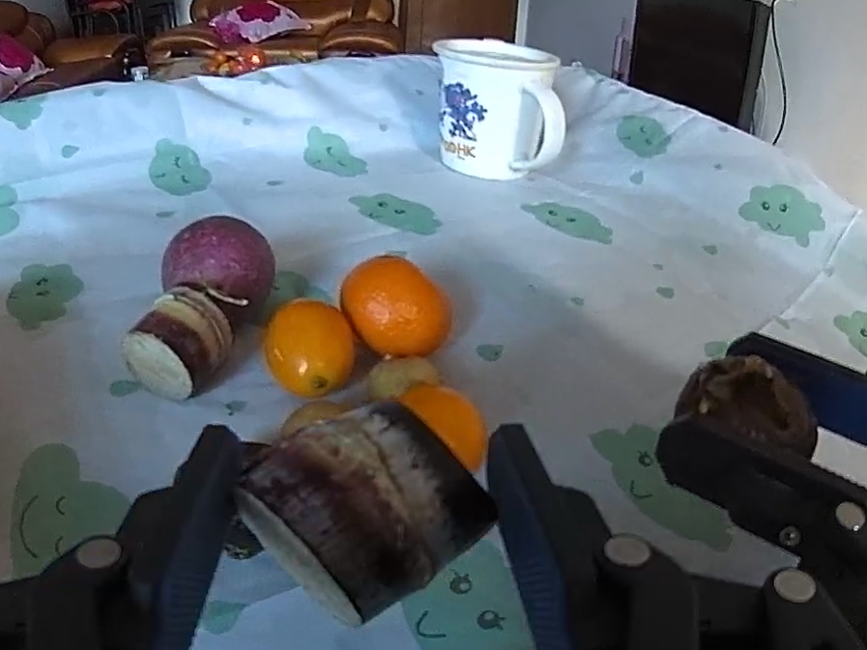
### To grasp the orange located at (398,310), what opening width is needed?
A) 0.9 in
B) 1.8 in
B

### The white mug — depth?
A) 7.9 in
B) 66.8 in
C) 32.8 in
D) 16.1 in
D

